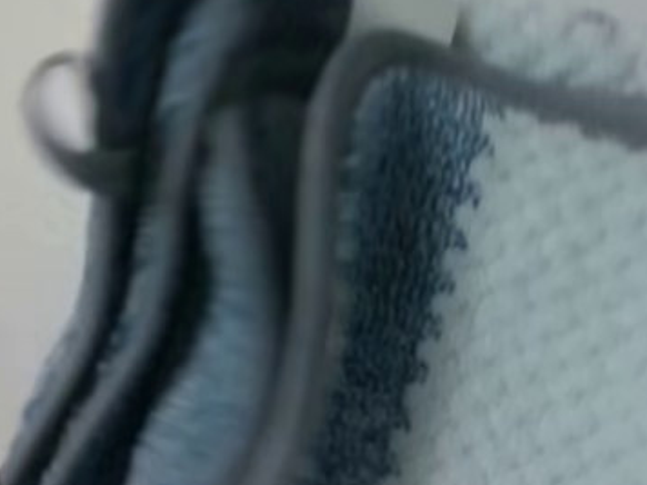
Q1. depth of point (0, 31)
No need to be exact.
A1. 31 centimetres

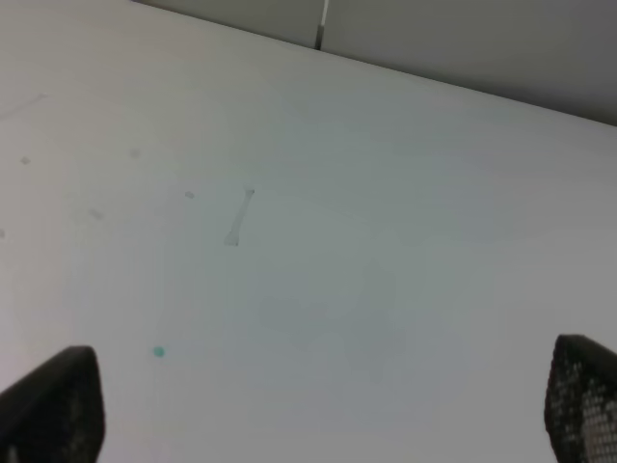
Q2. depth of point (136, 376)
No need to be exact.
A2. 39 centimetres

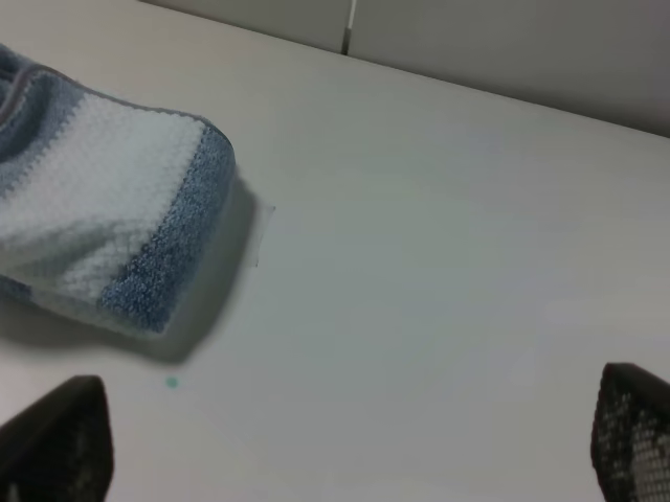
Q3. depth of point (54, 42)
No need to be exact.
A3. 61 centimetres

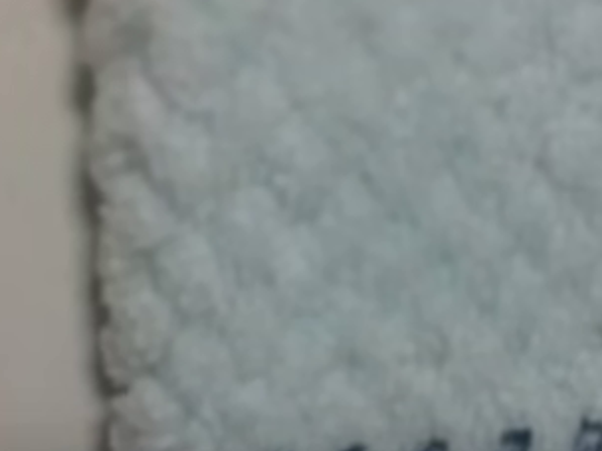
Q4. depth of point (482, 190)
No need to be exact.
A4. 11 centimetres

